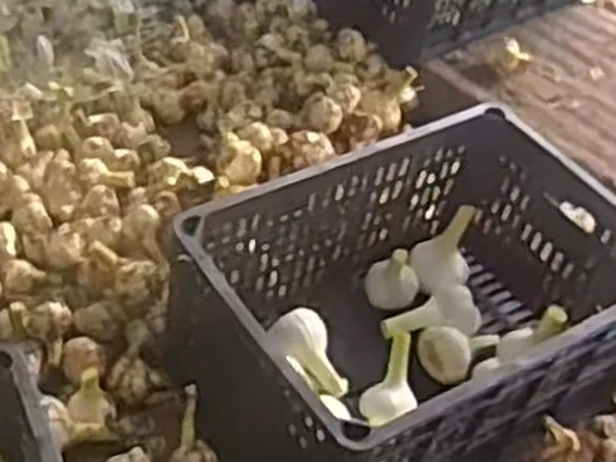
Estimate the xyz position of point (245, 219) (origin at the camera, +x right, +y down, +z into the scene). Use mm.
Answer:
(-67, -12, 1000)

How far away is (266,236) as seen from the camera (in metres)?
1.027

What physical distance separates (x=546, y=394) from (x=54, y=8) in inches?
39.63

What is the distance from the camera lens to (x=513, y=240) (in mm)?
1149

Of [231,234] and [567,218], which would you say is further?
[567,218]

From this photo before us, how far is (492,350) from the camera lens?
43.22 inches

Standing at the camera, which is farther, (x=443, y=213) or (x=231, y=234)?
(x=443, y=213)

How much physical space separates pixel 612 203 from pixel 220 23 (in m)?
0.788

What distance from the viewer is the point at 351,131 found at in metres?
1.294

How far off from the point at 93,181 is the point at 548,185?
0.564 meters

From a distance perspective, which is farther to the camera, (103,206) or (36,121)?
(36,121)

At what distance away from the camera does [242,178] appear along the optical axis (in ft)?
3.932

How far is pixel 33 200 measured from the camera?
1.186 m

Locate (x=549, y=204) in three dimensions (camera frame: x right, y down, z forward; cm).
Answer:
(27.3, -3.0, 109.9)

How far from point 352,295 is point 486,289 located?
187mm

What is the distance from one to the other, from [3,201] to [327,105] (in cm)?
45.1

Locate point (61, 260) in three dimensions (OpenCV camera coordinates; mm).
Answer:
(-289, 34, 1079)

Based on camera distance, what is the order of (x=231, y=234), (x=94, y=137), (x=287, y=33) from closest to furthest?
(x=231, y=234)
(x=94, y=137)
(x=287, y=33)

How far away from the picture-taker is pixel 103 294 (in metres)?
1.065

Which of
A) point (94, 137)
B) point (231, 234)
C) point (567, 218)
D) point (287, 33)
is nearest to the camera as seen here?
point (231, 234)

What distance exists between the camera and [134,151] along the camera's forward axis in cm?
128.1

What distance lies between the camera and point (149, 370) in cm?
103.6

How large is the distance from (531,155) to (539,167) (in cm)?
1.6
